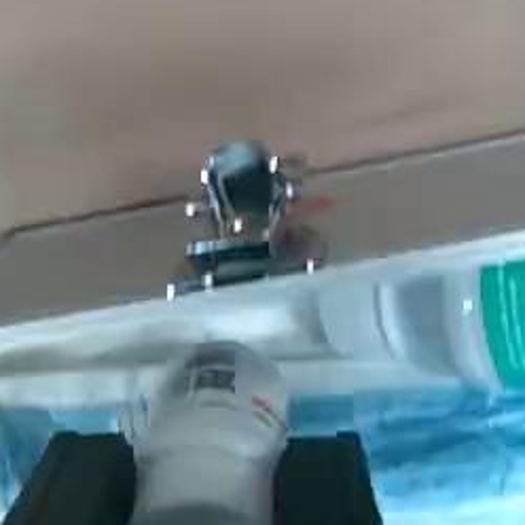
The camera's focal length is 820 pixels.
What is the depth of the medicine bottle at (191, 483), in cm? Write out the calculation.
Real span ≈ 2.1 cm
Endpoints: (139, 478), (271, 491)
Apparent span = √((271 − 139)² + (491 − 478)²) = 133 px
Distance from the camera = focal length × real span / apparent span = 820 × 2.1 / 133 = 12.9 cm
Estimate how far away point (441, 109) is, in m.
0.272
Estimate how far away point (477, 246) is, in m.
0.158
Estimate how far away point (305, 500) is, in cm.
12.0
